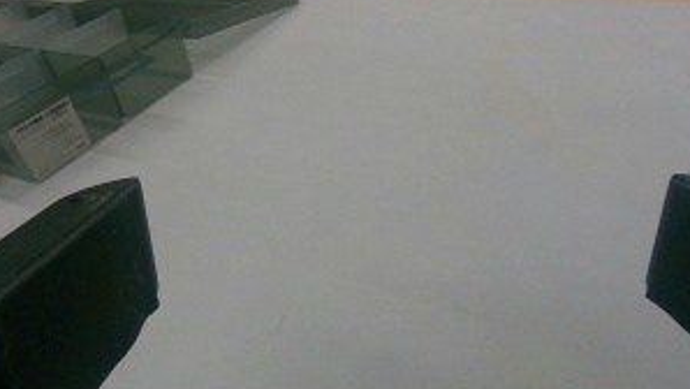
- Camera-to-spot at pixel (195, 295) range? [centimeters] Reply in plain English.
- Looking through the camera, the spot at pixel (195, 295) is about 18.9 cm away.
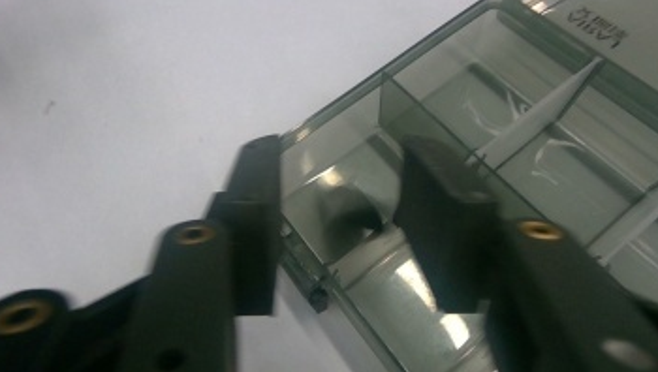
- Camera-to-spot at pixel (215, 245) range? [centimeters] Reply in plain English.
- Looking through the camera, the spot at pixel (215, 245) is about 7.0 cm away.
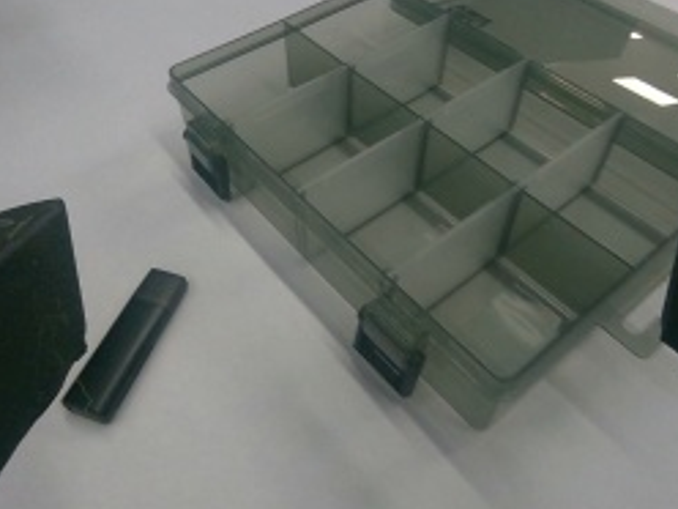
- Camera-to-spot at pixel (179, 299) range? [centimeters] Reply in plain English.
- Looking through the camera, the spot at pixel (179, 299) is about 23.1 cm away.
